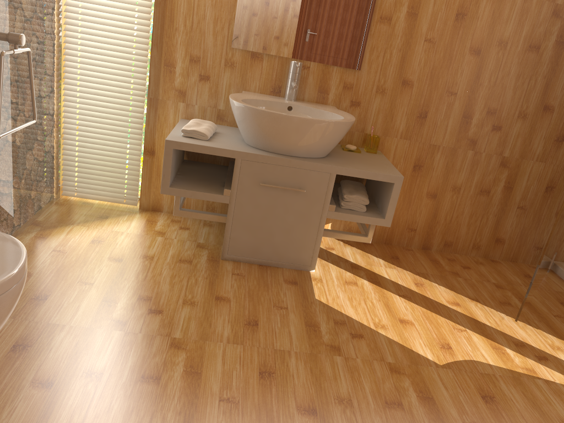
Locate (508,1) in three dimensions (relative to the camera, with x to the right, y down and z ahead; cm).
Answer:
(118, -109, 254)

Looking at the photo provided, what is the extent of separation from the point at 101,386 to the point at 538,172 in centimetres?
261

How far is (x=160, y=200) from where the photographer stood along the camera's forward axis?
9.36 feet

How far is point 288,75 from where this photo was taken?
263 cm

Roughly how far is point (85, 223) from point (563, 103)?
2.71m

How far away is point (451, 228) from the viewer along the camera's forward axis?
118 inches

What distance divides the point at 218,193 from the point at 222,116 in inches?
21.9

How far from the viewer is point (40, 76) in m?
2.32

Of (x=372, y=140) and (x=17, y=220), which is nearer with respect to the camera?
(x=17, y=220)

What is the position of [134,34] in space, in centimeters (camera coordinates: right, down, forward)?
(-76, -91, 252)

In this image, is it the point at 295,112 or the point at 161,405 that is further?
the point at 295,112

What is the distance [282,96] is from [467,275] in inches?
57.5

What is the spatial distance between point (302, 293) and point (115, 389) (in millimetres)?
985

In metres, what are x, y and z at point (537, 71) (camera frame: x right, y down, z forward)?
(1.40, -0.77, 2.68)

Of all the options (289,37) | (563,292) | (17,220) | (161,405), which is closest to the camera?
(161,405)

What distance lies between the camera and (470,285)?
2.68 m

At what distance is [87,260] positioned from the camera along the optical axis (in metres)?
2.23

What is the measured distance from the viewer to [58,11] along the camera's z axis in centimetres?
242

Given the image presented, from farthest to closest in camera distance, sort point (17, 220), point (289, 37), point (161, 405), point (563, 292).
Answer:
point (563, 292) → point (289, 37) → point (17, 220) → point (161, 405)

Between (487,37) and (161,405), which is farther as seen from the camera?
(487,37)

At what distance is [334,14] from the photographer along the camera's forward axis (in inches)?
99.2

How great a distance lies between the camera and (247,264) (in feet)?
8.07

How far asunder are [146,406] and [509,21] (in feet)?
8.27
